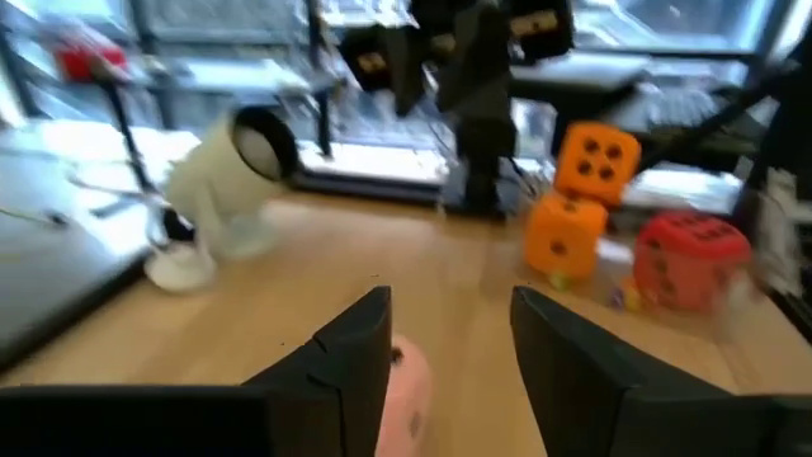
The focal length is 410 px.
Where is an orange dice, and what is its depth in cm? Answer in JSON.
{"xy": [599, 158], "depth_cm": 48.8}
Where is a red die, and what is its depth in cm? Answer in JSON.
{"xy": [692, 249], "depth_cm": 41.7}
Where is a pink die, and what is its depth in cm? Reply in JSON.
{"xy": [407, 404], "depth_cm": 25.4}
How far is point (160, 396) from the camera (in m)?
0.036
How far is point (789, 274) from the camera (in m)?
0.485
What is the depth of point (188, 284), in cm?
47.6
